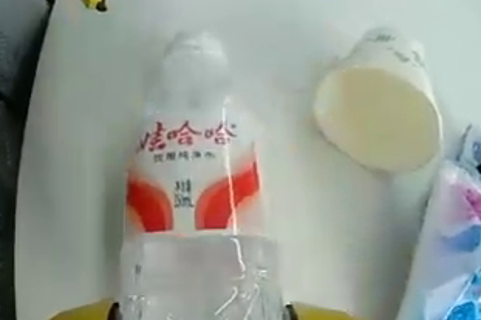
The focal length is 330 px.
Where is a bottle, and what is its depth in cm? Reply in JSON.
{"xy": [201, 299], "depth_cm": 8.8}
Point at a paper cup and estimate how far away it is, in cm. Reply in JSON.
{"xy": [376, 110], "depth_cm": 15.3}
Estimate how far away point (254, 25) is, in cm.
24.1
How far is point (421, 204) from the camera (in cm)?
17.1
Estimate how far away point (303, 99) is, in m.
0.203
